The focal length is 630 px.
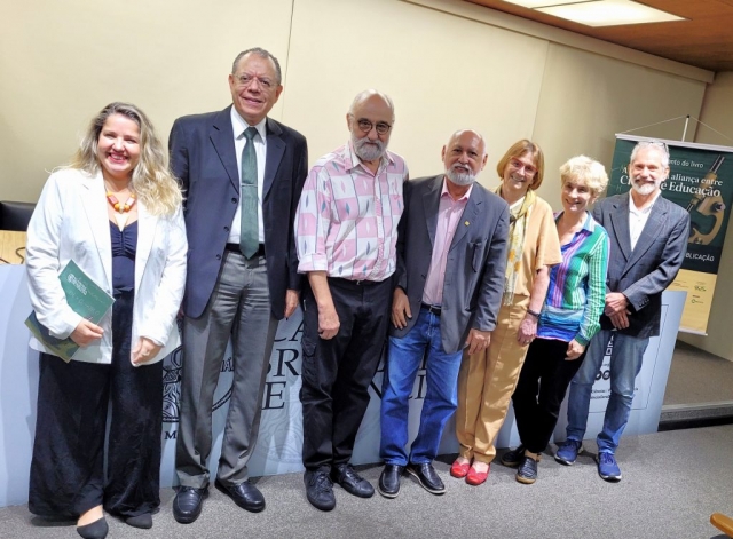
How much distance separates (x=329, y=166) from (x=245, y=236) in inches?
17.2

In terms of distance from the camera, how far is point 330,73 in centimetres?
479

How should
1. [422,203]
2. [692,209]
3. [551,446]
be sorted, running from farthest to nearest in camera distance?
1. [692,209]
2. [551,446]
3. [422,203]

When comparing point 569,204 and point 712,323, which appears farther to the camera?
point 712,323

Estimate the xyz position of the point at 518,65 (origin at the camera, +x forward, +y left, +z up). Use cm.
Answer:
(552, -132, 178)

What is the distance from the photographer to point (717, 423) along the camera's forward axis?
436cm

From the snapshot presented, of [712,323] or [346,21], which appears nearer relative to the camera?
[346,21]

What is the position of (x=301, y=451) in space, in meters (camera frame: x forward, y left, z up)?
(2.96, 0.30, -0.85)

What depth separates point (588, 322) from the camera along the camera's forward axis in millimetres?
3031

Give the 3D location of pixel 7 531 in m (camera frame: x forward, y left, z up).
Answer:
(2.29, 1.30, -0.95)

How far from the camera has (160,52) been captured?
166 inches

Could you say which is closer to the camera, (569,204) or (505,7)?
(569,204)

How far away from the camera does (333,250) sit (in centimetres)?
255

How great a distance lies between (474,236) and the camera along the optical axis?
270 centimetres

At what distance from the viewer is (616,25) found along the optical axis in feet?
16.6

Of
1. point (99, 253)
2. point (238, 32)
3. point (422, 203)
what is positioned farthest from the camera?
point (238, 32)

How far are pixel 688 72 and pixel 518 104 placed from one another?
206 cm

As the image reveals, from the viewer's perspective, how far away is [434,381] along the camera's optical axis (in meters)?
2.89

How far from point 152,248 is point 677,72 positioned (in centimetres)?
588

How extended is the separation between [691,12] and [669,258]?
2.02 m

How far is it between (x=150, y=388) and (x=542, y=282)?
5.74 ft

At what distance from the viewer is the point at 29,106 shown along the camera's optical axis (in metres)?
3.97

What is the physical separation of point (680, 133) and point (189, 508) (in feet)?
20.1
